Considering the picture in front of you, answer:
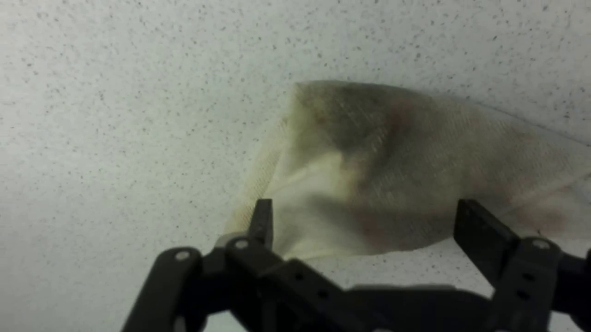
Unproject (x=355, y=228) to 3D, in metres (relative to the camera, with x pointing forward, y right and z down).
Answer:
(0.203, 0.035, 0.037)

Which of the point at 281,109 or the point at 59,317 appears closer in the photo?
the point at 281,109

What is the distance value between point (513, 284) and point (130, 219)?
27.2 centimetres

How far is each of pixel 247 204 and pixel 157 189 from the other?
75mm

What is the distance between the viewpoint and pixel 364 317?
2.94 inches

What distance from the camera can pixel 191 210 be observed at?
26.4cm

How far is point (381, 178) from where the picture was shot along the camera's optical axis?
19.3cm

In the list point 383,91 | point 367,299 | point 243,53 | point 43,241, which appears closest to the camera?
point 367,299

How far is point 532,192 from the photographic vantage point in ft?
0.60

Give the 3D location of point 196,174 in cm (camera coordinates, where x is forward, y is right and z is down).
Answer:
(24.7, -7.3, 0.6)

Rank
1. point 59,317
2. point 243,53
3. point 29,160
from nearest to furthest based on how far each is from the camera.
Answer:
point 243,53 < point 29,160 < point 59,317

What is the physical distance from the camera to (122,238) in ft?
0.95

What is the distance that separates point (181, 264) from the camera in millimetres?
103

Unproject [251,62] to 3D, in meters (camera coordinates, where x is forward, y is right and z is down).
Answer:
(0.203, -0.027, -0.062)

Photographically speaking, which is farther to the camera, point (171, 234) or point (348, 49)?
point (171, 234)

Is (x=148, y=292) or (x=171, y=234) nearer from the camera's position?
(x=148, y=292)

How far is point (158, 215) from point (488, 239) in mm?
233

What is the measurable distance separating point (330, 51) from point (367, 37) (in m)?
0.02

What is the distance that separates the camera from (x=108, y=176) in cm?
26.1

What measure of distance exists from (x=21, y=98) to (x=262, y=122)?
174 mm

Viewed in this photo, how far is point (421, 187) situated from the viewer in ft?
0.63

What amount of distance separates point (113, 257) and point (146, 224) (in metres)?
0.06

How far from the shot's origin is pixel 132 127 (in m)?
0.24
